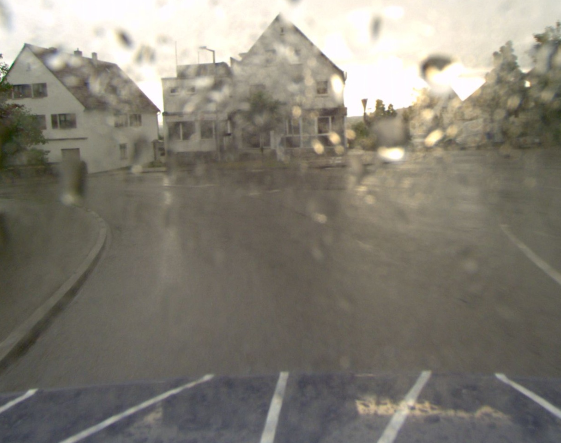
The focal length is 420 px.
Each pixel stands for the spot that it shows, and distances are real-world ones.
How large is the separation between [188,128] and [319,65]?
1327cm

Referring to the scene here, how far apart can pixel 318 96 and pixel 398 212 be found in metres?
25.3

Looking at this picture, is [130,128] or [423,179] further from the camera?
[130,128]

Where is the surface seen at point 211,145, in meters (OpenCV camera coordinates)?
(-5.55, -6.19, 33.46)

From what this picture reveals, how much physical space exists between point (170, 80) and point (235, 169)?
12260 mm

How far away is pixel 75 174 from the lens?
35886 mm

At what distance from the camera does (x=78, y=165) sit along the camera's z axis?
3548 centimetres

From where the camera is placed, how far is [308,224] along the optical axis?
29.8 feet

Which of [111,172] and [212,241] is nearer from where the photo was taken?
[212,241]

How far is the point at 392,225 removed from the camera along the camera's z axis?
26.8ft

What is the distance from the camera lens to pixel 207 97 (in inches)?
1289

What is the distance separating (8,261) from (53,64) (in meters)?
35.4

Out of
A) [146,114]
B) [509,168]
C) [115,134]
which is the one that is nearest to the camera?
[509,168]

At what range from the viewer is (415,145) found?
3262 cm

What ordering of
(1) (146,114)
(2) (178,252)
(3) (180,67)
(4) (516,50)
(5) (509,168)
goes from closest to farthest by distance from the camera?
(2) (178,252)
(5) (509,168)
(4) (516,50)
(3) (180,67)
(1) (146,114)

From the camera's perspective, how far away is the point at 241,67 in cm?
3305

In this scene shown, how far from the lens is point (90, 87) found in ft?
125

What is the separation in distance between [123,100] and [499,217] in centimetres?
4126

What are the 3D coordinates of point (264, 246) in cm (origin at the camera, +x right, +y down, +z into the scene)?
(-28, 41, 745)

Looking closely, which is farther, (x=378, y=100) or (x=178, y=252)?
(x=378, y=100)

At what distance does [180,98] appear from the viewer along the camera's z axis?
109 feet

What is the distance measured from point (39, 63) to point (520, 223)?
3986 cm

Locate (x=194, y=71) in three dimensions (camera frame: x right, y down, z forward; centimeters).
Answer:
(-715, -1239, 3346)
